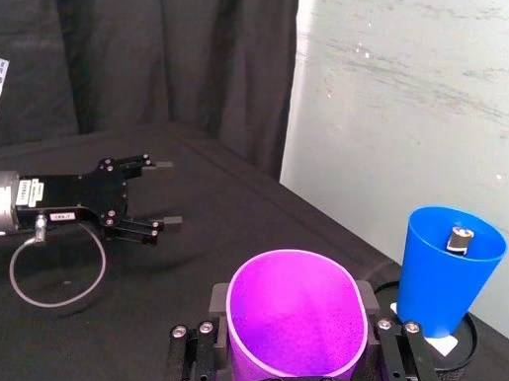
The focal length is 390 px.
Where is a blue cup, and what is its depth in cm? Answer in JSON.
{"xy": [442, 283], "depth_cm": 25.3}
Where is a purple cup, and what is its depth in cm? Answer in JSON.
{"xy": [295, 308], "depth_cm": 16.7}
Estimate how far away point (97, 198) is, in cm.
37.9
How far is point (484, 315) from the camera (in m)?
0.749
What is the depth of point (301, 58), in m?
0.960
